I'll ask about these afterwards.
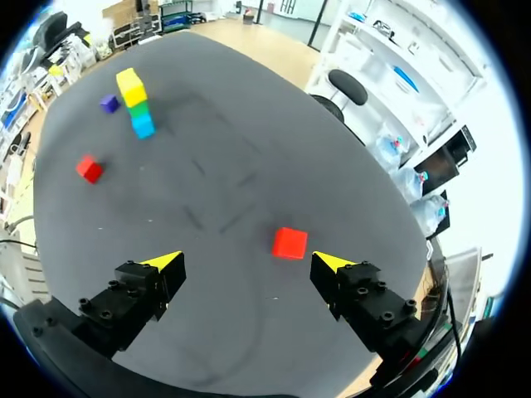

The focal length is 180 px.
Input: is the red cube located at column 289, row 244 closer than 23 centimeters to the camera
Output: Yes.
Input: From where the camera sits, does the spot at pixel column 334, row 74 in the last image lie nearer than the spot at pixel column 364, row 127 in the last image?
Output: Yes.
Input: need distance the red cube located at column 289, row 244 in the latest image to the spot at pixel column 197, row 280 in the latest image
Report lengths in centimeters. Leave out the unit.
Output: 11
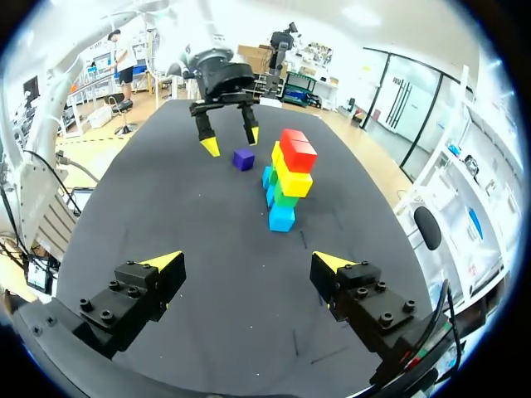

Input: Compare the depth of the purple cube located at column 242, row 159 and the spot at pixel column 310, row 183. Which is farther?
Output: purple cube located at column 242, row 159
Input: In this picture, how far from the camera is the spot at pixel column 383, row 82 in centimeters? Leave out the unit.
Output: 270
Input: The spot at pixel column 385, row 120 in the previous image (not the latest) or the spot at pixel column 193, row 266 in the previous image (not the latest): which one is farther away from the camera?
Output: spot at pixel column 385, row 120 in the previous image (not the latest)
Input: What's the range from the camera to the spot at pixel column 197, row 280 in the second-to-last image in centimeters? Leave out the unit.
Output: 18
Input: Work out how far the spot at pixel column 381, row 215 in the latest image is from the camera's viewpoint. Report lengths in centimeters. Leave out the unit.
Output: 32
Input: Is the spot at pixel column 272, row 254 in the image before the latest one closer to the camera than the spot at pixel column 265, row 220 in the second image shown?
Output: Yes.
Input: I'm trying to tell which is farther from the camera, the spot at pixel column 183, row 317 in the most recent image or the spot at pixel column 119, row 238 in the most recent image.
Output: spot at pixel column 119, row 238 in the most recent image
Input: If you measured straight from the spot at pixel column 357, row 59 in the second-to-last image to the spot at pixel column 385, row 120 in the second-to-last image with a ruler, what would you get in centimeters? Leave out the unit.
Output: 58
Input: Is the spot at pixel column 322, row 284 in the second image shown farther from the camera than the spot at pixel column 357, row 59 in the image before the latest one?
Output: No.
